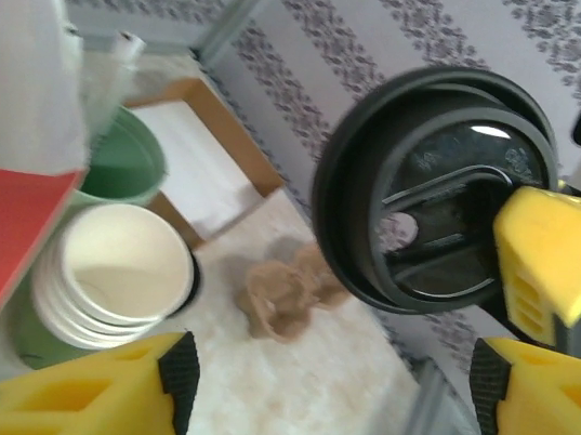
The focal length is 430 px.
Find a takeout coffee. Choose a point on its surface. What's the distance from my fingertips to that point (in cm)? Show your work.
Where the fingertips would meet: at (335, 355), depth ≈ 9.4 cm
Takeout coffee: at (427, 199), depth ≈ 13.4 cm
Ahead = object depth - fingertip depth = 13.4 - 9.4 = 4.0 cm
Right of the fingertips ≈ 2.9 cm
Down from the fingertips ≈ -3.5 cm
Distance = √(ahead² + right² + down²) = √(4.0² + 2.9² + (-3.5)²) = 6.1 cm
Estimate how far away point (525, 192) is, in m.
0.12
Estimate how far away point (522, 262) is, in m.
0.12
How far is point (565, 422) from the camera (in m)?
0.06
